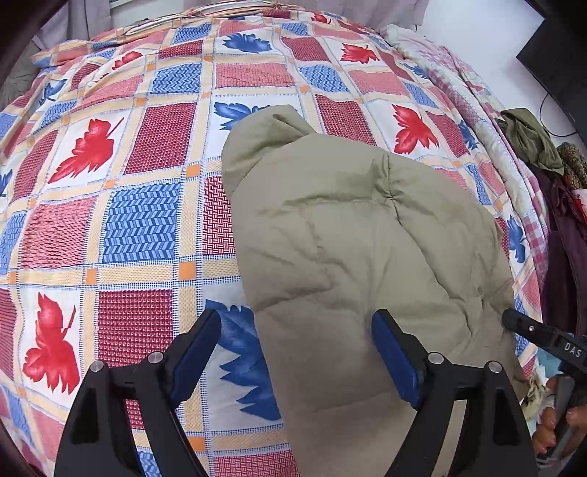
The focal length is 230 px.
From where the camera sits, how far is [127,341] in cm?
16.6

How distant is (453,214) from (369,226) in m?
0.076

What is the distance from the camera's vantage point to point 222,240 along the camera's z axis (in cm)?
22.3

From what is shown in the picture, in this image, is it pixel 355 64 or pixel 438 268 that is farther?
pixel 355 64

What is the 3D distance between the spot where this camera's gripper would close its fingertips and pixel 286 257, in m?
0.031

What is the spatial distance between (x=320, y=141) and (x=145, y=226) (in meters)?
0.198

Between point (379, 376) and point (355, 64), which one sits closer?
point (379, 376)

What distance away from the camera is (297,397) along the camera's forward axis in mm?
118

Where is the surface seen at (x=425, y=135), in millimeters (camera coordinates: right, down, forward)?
(252, -224, 348)

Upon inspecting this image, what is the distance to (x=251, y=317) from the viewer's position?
0.672 feet

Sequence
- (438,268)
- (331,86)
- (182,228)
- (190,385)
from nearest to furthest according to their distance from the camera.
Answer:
(190,385) → (438,268) → (182,228) → (331,86)

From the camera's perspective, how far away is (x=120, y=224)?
201 millimetres

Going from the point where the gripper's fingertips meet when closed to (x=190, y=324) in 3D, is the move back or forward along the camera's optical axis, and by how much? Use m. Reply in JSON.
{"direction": "forward", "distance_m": 0.057}

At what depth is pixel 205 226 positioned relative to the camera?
22.3cm

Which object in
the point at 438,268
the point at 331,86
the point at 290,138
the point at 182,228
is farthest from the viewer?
the point at 331,86

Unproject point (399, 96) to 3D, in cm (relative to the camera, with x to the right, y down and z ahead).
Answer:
(23.1, -34.3, 38.1)

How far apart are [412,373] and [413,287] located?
0.074 m

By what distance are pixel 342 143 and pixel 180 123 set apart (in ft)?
0.878

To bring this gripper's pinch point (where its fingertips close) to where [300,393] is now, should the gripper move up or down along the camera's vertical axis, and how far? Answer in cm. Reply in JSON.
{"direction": "down", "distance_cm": 5.2}

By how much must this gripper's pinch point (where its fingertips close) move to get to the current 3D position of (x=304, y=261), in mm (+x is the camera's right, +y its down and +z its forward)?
(6, -28, 1)

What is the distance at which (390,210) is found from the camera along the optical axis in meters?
0.148

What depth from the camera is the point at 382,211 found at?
146 mm

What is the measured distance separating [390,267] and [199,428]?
8.62 inches

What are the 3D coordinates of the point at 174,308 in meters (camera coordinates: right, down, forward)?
(-0.115, 0.056, 0.189)

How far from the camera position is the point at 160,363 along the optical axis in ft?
0.205

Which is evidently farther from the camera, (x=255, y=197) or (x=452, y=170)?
(x=452, y=170)

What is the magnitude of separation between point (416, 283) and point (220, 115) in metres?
0.336
